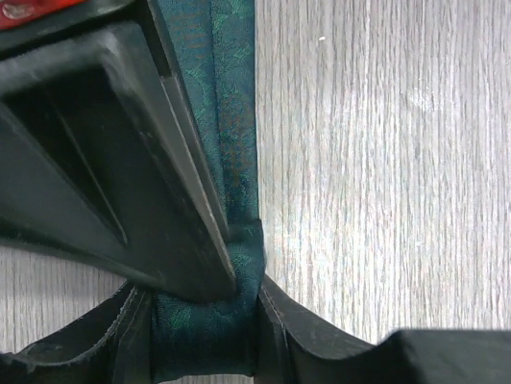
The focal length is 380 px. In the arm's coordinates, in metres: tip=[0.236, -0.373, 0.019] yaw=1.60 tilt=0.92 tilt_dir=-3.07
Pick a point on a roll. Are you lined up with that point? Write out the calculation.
Roll: pixel (202, 330)
Going straight down, the gripper lands at: (204, 276)
Offset right in the picture ≈ 0.002 m
Offset up in the picture ≈ -0.015 m
Picture right, in the arm's axes = (cos(yaw), sin(yaw)) = (cos(1.60), sin(1.60)) = (-0.029, 1.000)
Picture up, in the arm's axes = (-sin(yaw), cos(yaw)) = (-1.000, -0.029)
Move = offset right × picture right + offset up × picture up = 0.002 × (-0.029, 1.000) + (-0.015) × (-1.000, -0.029) = (0.015, 0.002) m
Goal = tip + move = (0.236, -0.373) + (0.015, 0.002) = (0.251, -0.371) m
Distance to move = √(0.015² + 0.002²) = 0.015 m
Lined up (within 0.02 m)? 0.015 < 0.02, so yes
